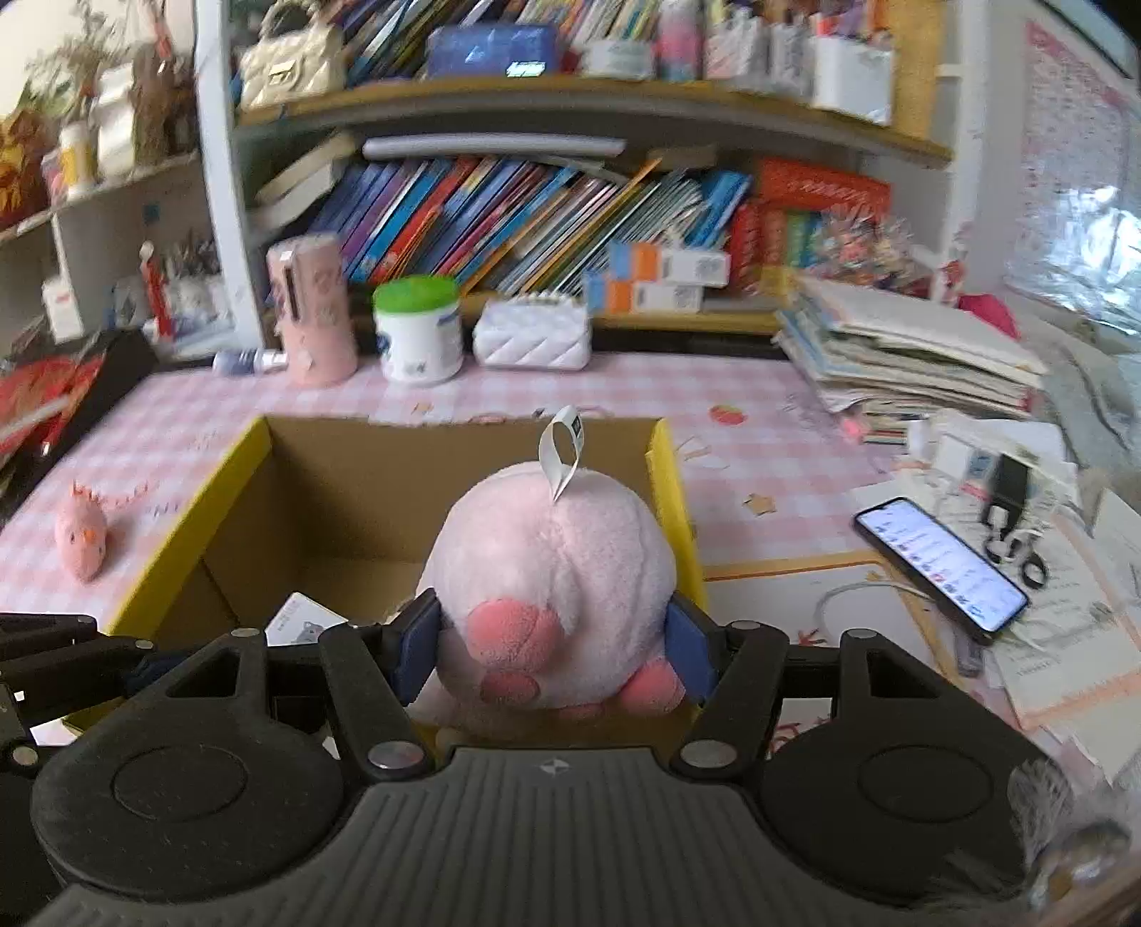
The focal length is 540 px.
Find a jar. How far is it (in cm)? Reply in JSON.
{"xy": [419, 331], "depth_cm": 52.8}
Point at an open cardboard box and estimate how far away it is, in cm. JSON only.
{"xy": [313, 500], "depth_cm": 32.6}
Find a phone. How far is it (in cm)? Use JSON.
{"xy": [940, 562], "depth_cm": 32.5}
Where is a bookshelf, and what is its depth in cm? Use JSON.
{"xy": [535, 205], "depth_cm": 61.3}
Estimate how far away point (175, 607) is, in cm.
20.4
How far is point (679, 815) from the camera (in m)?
0.047
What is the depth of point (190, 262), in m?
0.746
